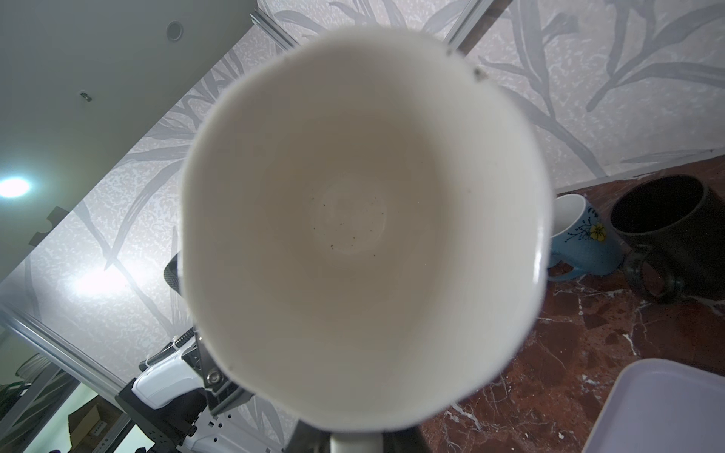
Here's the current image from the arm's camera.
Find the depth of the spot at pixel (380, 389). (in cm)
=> Approximately 6.9 centimeters.
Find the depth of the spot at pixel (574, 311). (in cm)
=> Approximately 38.6 centimeters.
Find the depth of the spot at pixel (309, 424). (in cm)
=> Approximately 6.5 centimeters.
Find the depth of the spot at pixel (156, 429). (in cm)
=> Approximately 37.0 centimeters.
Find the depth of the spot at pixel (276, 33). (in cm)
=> Approximately 81.9 centimeters.
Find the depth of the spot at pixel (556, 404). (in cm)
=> Approximately 33.0 centimeters.
